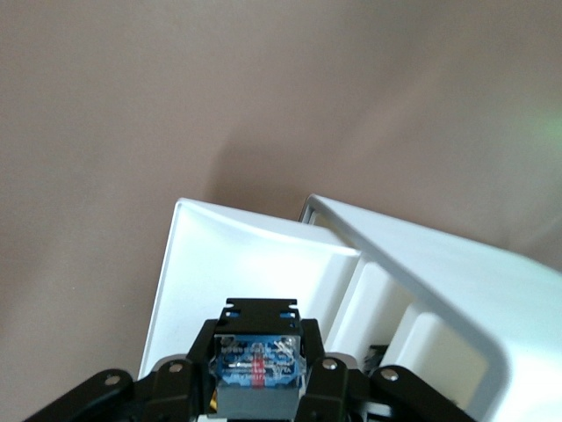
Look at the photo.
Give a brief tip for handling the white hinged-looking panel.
Move it gently, without forcing it
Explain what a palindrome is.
A palindrome is a word or phrase that reads the same forwards and backwards.
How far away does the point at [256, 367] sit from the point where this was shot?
5.1 in
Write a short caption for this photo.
Gripper at an open white container
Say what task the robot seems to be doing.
Opening or closing a white container
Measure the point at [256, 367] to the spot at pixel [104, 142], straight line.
11.7 in
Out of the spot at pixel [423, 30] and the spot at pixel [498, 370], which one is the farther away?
The spot at pixel [423, 30]
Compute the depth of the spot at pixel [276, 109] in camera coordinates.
14.4 in
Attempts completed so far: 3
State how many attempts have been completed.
3 attempts
